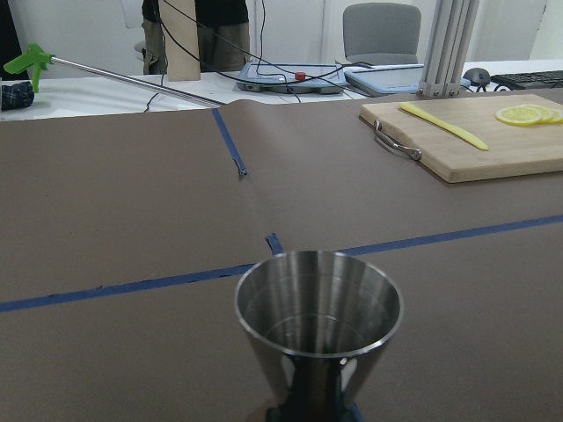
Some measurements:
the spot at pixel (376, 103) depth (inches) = 26.7
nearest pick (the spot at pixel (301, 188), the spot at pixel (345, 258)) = spot at pixel (345, 258)
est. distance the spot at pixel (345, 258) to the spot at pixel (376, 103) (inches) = 20.8
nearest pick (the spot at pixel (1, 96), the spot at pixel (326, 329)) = spot at pixel (326, 329)
